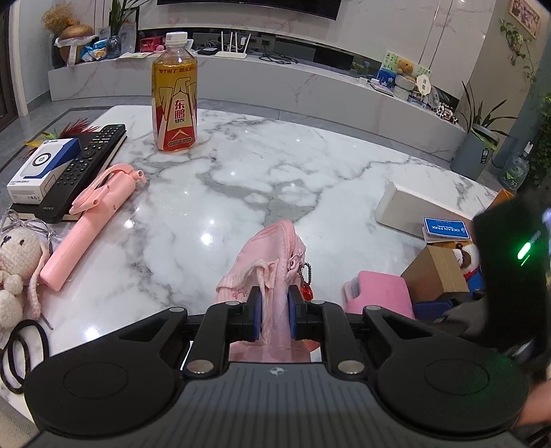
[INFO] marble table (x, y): column 258, row 165
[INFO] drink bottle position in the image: column 175, row 93
